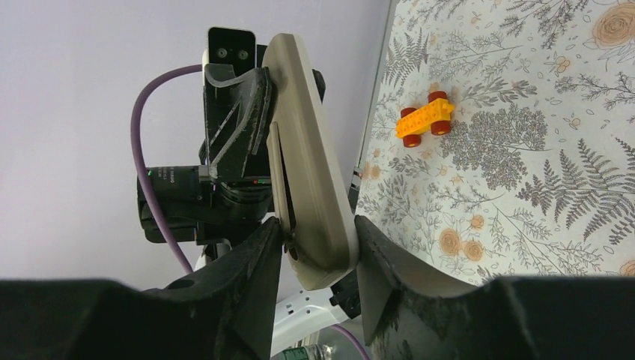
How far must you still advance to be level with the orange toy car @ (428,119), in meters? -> Approx. 0.300 meters.
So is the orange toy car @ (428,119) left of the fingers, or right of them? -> Right.
